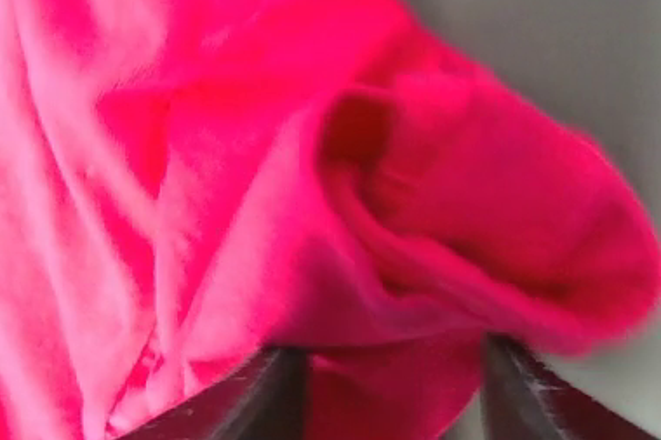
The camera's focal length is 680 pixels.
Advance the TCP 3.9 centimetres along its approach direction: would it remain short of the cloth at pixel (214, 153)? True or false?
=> false
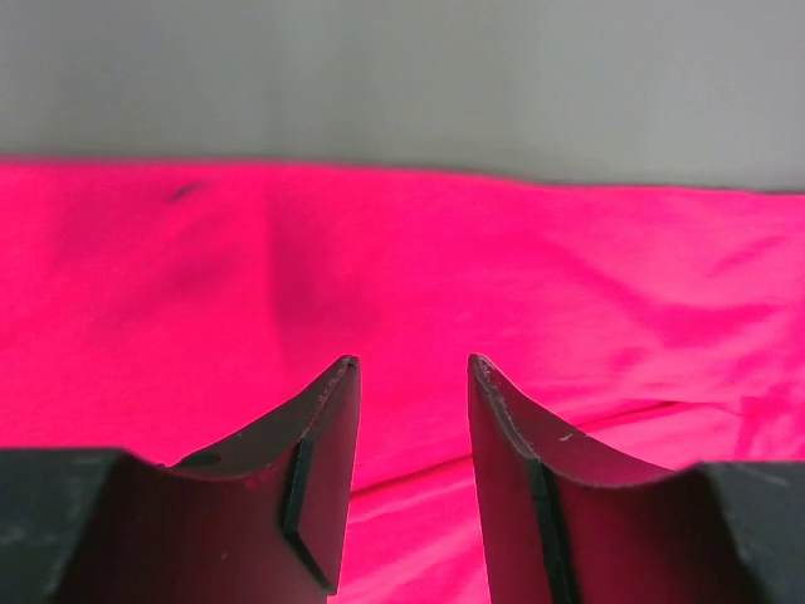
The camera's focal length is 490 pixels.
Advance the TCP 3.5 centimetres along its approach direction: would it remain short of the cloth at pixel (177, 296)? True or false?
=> false
